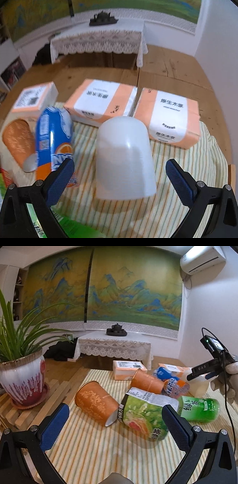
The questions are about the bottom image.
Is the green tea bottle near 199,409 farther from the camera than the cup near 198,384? No
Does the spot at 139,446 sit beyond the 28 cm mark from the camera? No
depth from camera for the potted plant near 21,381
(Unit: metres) 0.189 m
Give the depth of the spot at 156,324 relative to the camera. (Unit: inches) 64.6 in
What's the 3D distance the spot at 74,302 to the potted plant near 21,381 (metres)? 1.755 m
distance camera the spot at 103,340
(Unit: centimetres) 106.1 cm
